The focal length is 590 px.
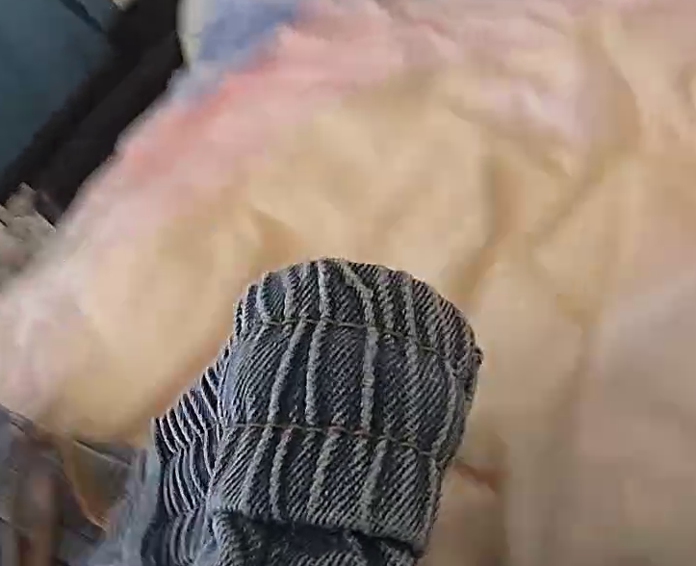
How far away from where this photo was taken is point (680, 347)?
5.65 inches

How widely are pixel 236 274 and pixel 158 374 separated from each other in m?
0.056

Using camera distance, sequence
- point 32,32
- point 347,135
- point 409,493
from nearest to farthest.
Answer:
point 409,493 → point 347,135 → point 32,32

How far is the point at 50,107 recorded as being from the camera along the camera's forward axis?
1366 mm

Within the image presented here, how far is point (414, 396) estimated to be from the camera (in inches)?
3.26

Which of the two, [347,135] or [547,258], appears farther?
[347,135]

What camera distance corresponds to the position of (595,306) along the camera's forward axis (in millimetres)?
168

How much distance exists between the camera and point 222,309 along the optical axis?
24.5cm

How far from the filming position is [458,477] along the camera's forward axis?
0.156 metres

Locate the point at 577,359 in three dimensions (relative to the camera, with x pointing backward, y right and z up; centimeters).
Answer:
(-16.1, 6.6, -2.0)

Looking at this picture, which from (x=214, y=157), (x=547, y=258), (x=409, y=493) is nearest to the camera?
(x=409, y=493)

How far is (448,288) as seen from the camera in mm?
200

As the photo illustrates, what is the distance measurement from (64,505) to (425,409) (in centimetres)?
17.5

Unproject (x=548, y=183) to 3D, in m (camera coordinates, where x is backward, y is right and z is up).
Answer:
(-0.204, 0.072, 0.038)

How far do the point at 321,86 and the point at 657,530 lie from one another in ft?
1.032

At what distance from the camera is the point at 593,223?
0.186 meters

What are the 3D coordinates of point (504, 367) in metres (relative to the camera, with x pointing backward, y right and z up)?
(-0.172, 0.047, -0.024)

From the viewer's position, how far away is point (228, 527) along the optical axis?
2.87 inches

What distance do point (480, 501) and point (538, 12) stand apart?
0.930 ft

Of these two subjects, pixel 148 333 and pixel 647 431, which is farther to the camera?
pixel 148 333

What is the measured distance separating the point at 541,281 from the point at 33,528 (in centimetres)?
20.5

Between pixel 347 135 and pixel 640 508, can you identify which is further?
pixel 347 135

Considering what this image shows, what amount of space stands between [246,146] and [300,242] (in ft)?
0.365
